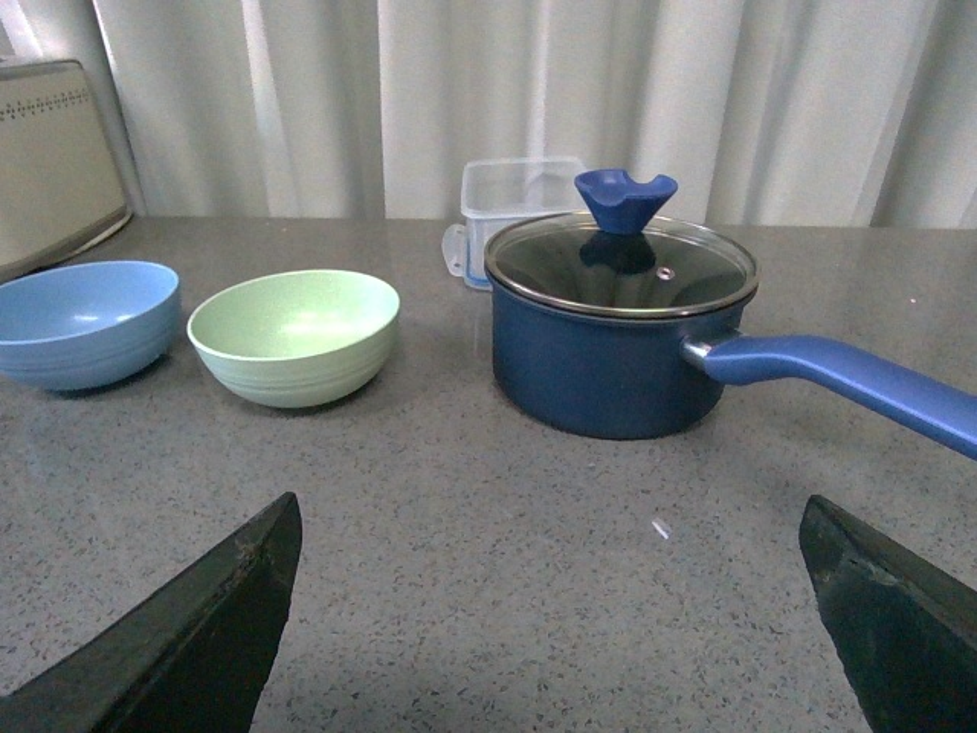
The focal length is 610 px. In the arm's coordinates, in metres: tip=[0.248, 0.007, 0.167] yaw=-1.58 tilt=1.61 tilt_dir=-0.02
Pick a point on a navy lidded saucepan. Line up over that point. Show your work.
Navy lidded saucepan: at (619, 321)
Where the gripper would land: below the picture
Gap right in the picture ~ 0.059 m
Gap up in the picture ~ 0.218 m
Picture right, in the arm's axes = (cos(yaw), sin(yaw)) = (cos(-1.58), sin(-1.58)) = (-0.009, -1.000)
Picture up, in the arm's axes = (-sin(yaw), cos(yaw)) = (1.000, -0.009)
Move = gap right * picture right + gap up * picture up = 0.059 * (-0.009, -1.000) + 0.218 * (1.000, -0.009) = (0.217, -0.061) m
New position = tip + move = (0.248, 0.007) + (0.217, -0.061) = (0.465, -0.054) m
Distance to move = sqrt(0.217**2 + (-0.061)**2) = 0.225 m
Lined up before the move (within 0.02 m)? 0.225 >= 0.02, so no
